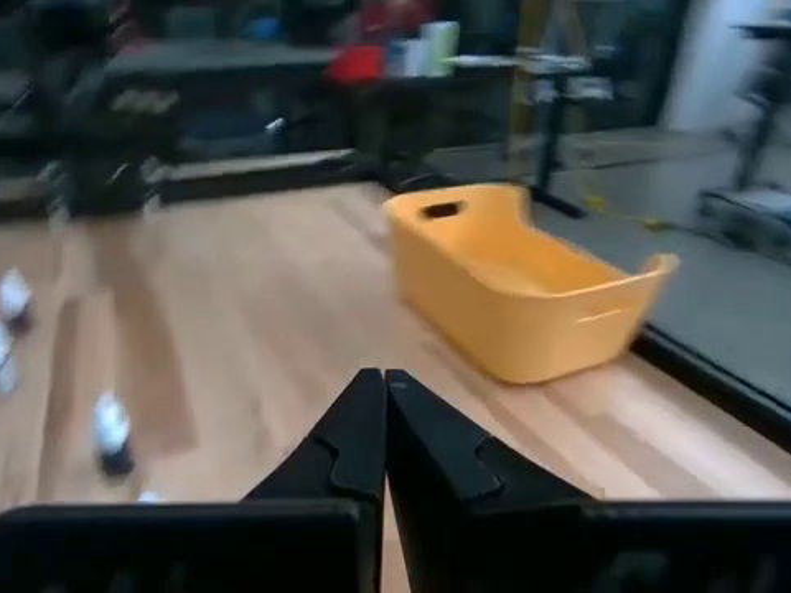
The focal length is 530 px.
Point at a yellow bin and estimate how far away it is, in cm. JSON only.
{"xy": [538, 310], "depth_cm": 31.8}
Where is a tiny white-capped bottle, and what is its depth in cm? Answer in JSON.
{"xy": [15, 294], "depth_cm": 41.0}
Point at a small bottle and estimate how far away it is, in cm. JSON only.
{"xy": [109, 414], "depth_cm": 27.9}
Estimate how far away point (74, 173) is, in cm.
63.7
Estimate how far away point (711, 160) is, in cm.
387.4
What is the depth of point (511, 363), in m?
0.35
